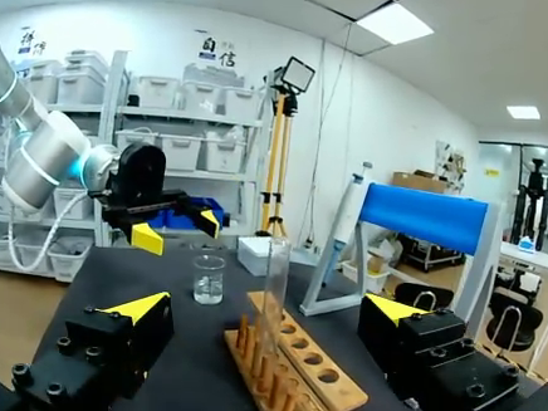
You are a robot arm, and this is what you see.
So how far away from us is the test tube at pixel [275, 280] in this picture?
~24.2 centimeters
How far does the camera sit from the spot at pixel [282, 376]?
~22.8 centimeters
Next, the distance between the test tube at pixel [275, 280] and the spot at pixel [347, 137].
~298.6 centimeters
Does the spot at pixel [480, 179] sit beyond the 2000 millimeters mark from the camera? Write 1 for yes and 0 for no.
1
